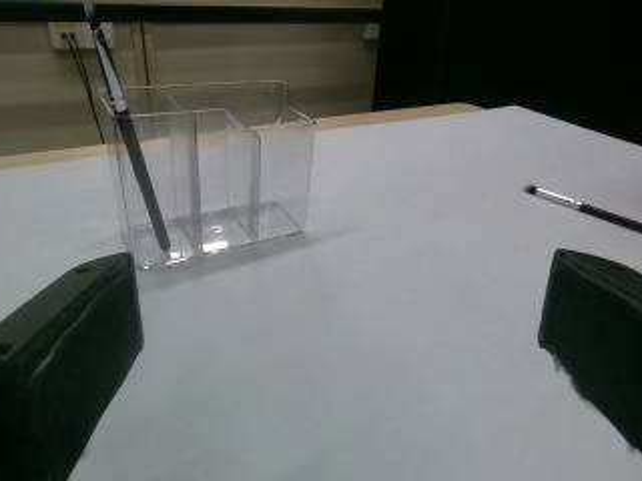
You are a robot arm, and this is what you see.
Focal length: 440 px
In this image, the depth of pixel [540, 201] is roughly 0.425 m.
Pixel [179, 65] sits 1.463 m from the camera.
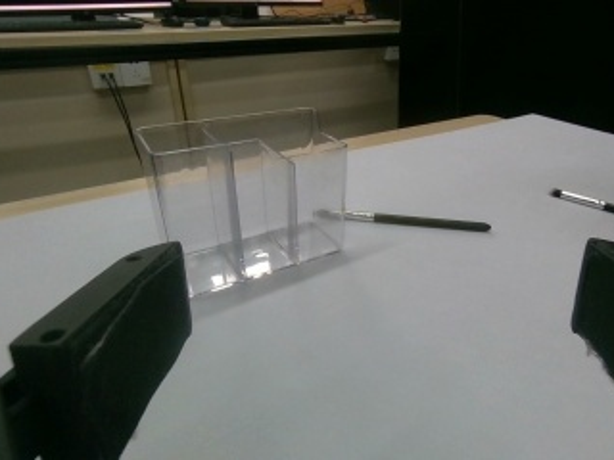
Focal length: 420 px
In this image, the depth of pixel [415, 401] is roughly 0.206 m.
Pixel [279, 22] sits 1.707 m from the camera.
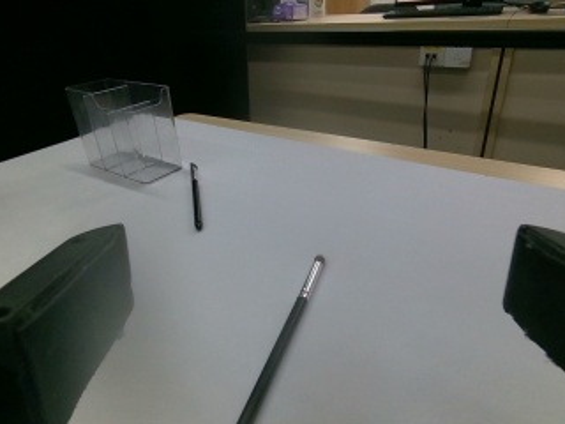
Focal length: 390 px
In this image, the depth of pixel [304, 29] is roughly 1.263 m.
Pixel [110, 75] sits 0.969 m from the camera.
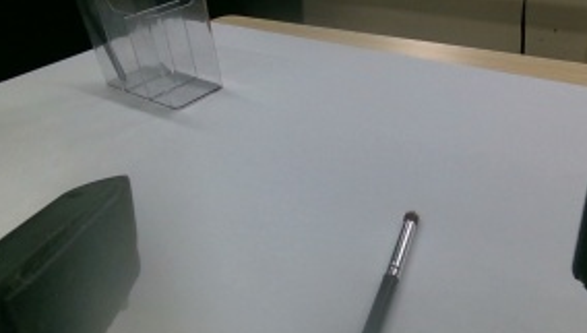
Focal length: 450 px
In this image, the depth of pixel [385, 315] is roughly 0.202 m.
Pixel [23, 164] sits 0.361 m from the camera.
